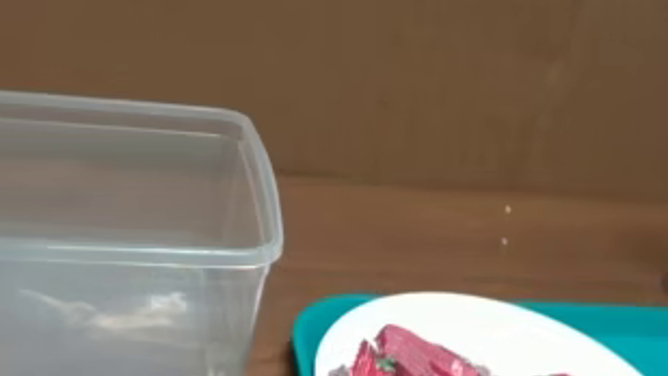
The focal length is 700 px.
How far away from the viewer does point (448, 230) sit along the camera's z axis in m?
0.589

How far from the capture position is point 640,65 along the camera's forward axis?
2.153 ft

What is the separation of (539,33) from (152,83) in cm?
32.8

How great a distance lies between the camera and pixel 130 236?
46.5 cm

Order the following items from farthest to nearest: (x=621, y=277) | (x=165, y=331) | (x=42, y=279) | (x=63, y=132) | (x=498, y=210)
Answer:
(x=498, y=210)
(x=621, y=277)
(x=63, y=132)
(x=165, y=331)
(x=42, y=279)

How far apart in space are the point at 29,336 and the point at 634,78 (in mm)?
566

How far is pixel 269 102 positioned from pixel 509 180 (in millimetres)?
241

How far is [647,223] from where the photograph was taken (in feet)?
2.192

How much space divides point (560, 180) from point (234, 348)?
1.530 feet

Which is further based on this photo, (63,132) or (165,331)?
(63,132)

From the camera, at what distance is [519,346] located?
16.63 inches

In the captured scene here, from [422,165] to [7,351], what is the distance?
0.440 m

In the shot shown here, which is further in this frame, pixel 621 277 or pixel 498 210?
pixel 498 210

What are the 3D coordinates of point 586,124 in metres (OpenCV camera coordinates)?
(0.227, -0.056, 0.673)

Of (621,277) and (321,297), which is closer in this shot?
(321,297)

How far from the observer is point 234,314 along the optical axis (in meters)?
0.301

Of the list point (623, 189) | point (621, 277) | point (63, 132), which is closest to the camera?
point (63, 132)

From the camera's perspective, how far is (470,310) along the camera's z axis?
436mm

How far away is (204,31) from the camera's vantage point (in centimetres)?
57.0

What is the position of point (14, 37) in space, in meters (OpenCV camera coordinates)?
(-0.254, -0.119, 0.542)

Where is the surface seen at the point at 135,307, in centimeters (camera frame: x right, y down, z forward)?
(-8.4, 5.0, 28.6)

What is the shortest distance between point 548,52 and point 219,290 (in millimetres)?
443

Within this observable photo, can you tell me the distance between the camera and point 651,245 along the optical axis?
62.9cm
